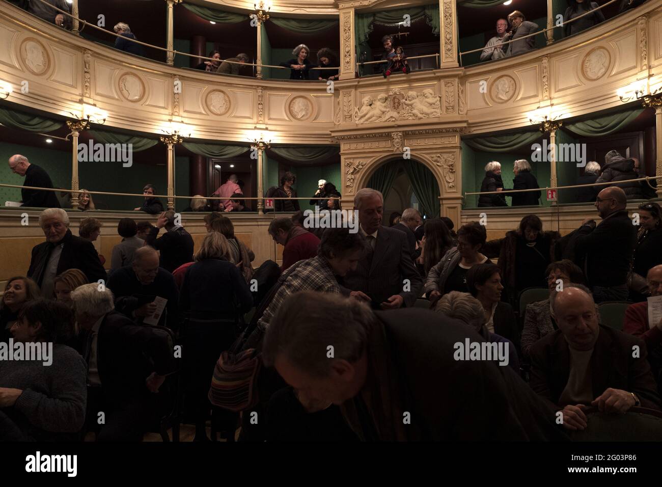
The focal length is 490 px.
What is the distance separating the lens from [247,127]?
37.5ft

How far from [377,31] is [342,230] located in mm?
11437

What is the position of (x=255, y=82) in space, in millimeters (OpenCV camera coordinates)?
(-1770, -3773, 11391)

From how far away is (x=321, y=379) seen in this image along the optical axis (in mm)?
1076

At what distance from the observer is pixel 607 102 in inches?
339

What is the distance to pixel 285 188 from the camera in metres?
10.2

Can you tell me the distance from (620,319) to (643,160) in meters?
9.26

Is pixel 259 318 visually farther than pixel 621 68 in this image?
No

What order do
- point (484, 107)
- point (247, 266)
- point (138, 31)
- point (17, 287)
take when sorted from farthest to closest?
1. point (138, 31)
2. point (484, 107)
3. point (247, 266)
4. point (17, 287)

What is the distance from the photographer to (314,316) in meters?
1.06

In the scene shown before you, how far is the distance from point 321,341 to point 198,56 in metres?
10.9

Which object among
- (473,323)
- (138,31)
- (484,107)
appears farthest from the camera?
(138,31)

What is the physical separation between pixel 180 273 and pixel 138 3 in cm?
947

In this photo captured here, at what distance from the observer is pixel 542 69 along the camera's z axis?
31.4 feet

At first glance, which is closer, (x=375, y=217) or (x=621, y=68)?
(x=375, y=217)

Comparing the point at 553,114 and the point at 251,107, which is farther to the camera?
the point at 251,107

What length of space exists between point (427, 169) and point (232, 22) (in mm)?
5821

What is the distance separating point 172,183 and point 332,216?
6557mm

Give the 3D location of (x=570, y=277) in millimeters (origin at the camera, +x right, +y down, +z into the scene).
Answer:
(1521, 215, 3096)

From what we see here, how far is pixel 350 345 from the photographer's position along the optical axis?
106 centimetres

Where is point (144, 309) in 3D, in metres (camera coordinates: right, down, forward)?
(-1.19, 0.43, 3.11)

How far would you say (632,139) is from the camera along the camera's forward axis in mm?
10688

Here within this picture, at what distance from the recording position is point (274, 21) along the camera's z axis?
11.9 meters
